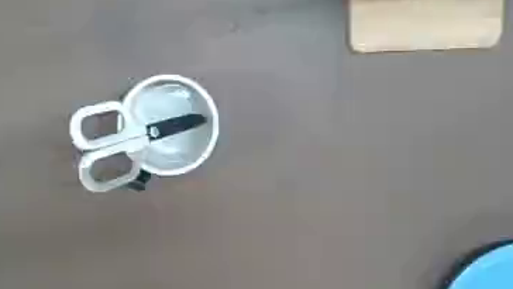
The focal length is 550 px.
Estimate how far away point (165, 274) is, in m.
0.640
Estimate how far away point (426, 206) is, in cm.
62.0
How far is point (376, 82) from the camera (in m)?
0.594
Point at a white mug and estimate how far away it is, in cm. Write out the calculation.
Pixel: (167, 96)
Edge pixels: (135, 86), (155, 174)
Size in pixels = sqrt((155 - 135)**2 + (174 - 86)**2) = 90 px
Actual size ~ 8.7 cm
Depth = focal length * actual size / size in pixels = 550 * 8.7 / 90 = 53.2 cm
